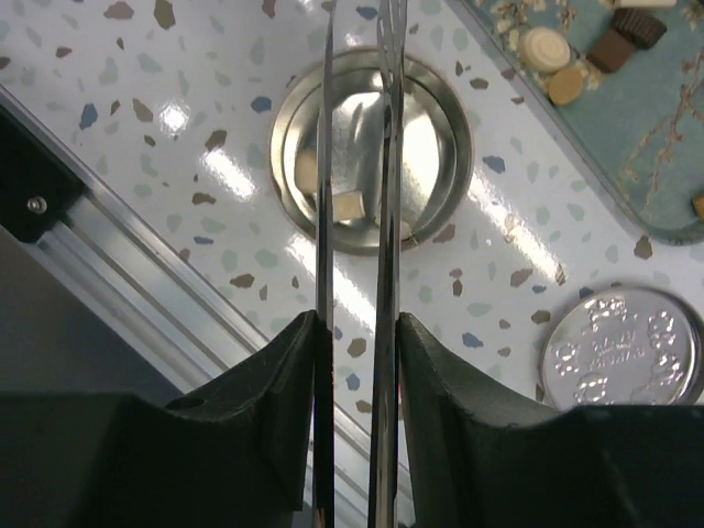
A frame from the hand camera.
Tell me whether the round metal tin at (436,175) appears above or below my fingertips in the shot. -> above
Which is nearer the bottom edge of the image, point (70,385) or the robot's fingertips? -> point (70,385)
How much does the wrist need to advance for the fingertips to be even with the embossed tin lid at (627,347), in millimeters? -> approx. 101 mm
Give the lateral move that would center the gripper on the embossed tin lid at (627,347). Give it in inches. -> right: 8.9 in
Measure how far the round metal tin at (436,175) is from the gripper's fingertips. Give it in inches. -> approx. 8.5 in
